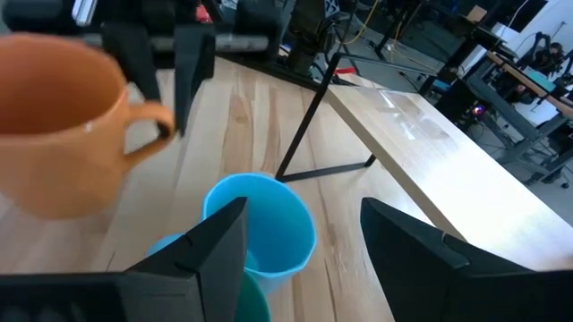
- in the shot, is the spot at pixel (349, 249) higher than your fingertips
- No.
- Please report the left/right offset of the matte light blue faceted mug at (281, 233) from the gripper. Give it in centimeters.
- From here, 1.4 centimeters to the left.
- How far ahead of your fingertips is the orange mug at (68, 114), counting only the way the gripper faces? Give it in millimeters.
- I'd say 103 millimeters.
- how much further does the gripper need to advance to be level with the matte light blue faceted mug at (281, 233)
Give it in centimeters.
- Approximately 11.5 centimeters.
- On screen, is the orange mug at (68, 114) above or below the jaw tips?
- The orange mug at (68, 114) appears above the jaw tips in the 2D image.
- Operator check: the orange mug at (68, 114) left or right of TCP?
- For the orange mug at (68, 114), it's left.
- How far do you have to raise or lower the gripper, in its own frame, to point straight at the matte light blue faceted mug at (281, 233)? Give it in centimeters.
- You'd move 9.0 centimeters down.
